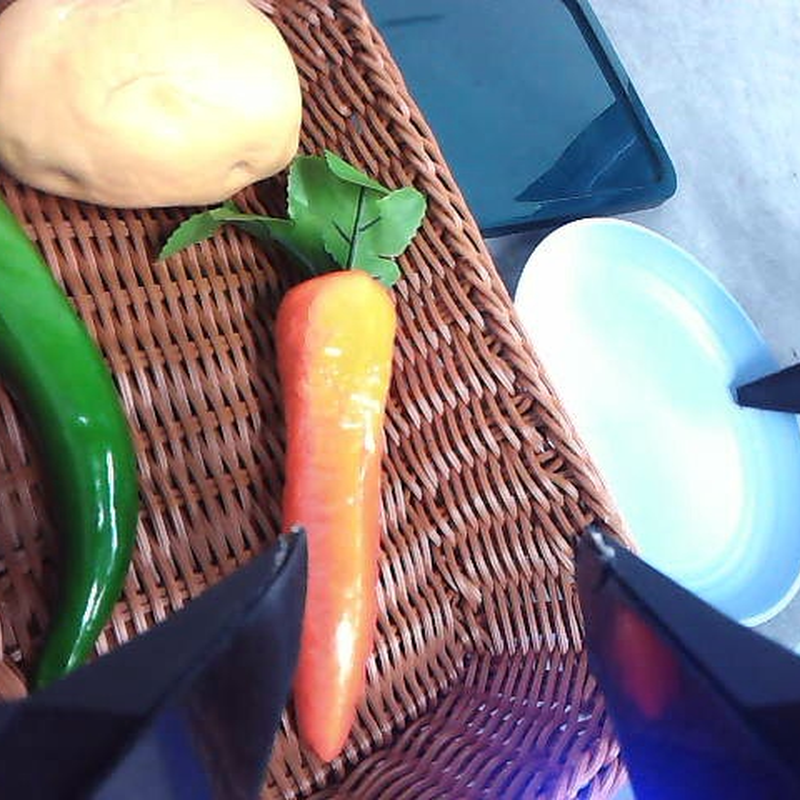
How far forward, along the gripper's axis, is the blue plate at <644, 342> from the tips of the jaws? approx. 28.2 centimeters
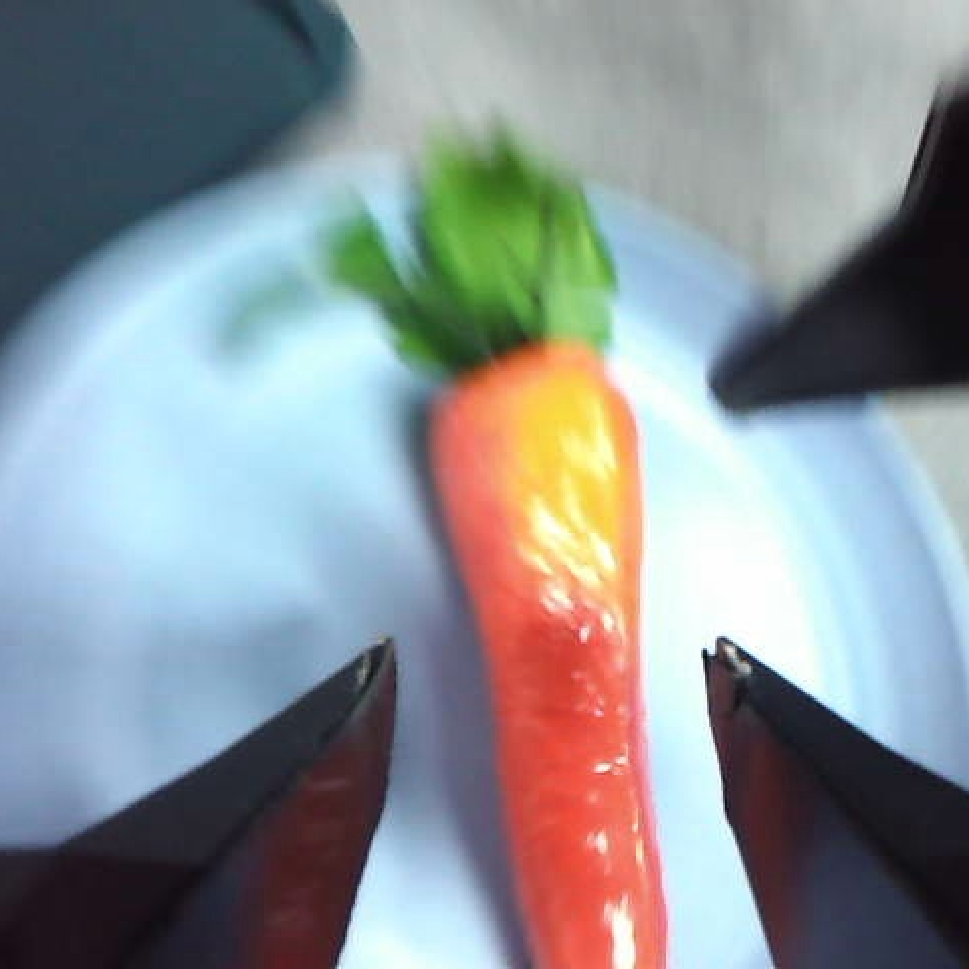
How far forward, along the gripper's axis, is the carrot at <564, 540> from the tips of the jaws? approx. 6.9 centimeters
